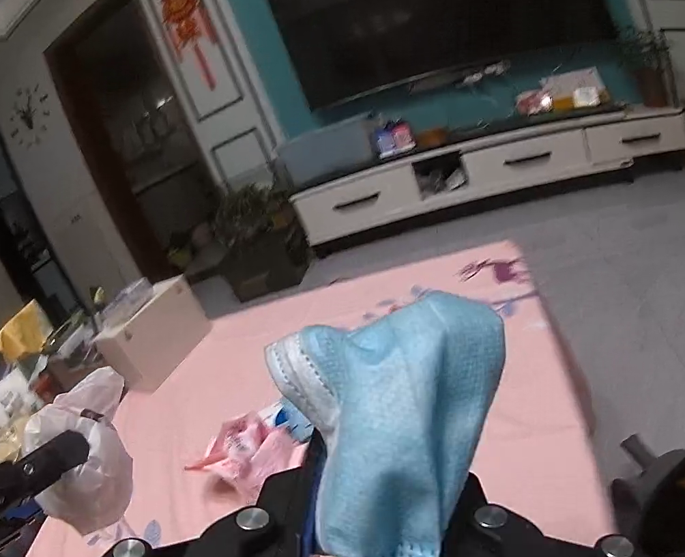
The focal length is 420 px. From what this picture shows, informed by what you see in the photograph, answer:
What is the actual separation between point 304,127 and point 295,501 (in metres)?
2.271

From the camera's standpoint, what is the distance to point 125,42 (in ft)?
7.584

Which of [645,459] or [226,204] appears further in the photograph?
[226,204]

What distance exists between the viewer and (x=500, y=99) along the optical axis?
189.5 cm

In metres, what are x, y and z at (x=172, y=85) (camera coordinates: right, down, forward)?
(-1.015, -1.170, 2.181)

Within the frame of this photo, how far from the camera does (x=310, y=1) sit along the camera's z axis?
1817mm

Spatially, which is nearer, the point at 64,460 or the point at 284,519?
the point at 284,519

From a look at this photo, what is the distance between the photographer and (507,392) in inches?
13.74

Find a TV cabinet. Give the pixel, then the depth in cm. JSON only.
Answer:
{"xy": [483, 168], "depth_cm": 180.8}

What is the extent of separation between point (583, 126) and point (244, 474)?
1.965 m

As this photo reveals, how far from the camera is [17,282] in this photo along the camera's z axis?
3367 millimetres

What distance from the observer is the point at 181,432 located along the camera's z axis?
49.1cm

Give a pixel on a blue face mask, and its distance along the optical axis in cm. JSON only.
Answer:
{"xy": [406, 407], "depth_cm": 7.5}

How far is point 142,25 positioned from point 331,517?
3059 mm

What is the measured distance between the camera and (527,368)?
365 millimetres

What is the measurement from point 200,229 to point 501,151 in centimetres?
269.5

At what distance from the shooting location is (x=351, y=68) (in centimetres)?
195.2

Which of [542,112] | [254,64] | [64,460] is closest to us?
[64,460]

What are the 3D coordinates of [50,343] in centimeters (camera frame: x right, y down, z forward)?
(-66.4, 12.1, 77.4)
